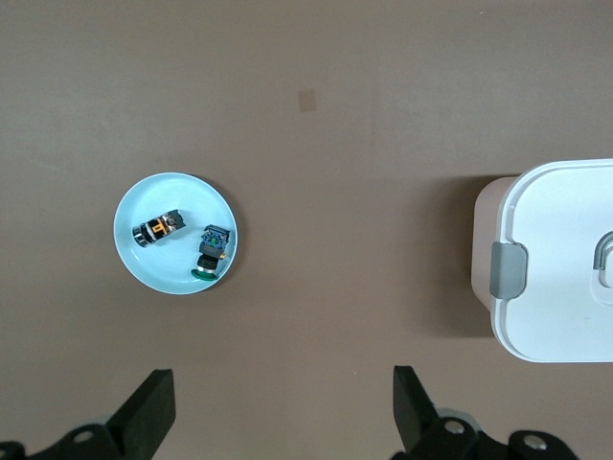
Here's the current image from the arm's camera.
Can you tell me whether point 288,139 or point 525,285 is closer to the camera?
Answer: point 525,285
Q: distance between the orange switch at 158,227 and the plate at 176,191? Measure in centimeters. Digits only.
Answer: 6.2
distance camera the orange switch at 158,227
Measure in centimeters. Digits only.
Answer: 53.0
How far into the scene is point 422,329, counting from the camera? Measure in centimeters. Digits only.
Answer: 59.0
